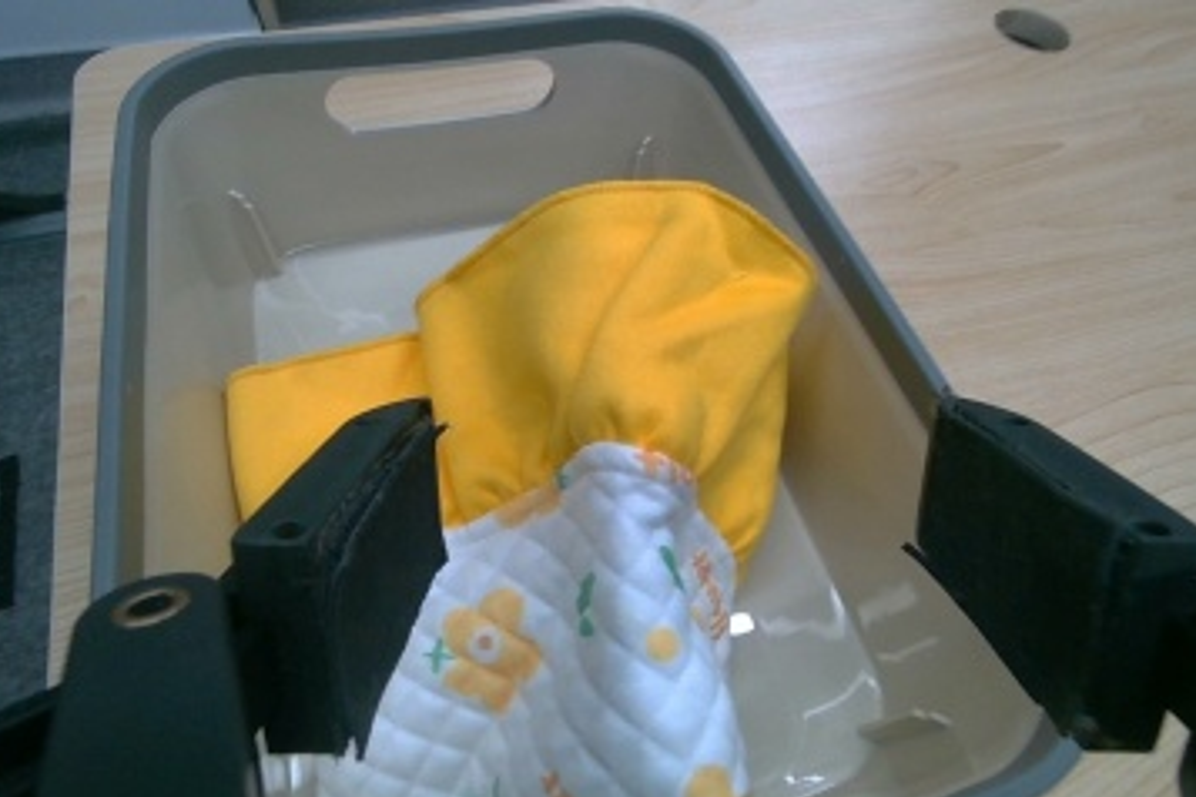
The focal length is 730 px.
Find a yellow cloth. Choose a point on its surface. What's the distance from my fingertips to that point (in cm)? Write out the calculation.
Where the fingertips would meet: pixel (668, 450), depth ≈ 11.4 cm
Yellow cloth: pixel (608, 323), depth ≈ 17.1 cm
Ahead = object depth - fingertip depth = 17.1 - 11.4 = 5.7 cm
Right of the fingertips ≈ -0.9 cm
Down from the fingertips ≈ -2.6 cm
Straight-line distance = sqrt(ahead^2 + right^2 + down^2) = sqrt(5.7^2 + (-0.9)^2 + (-2.6)^2) = 6.3 cm
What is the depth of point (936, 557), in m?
0.097
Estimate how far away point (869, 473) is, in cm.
21.2
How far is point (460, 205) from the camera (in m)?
0.305
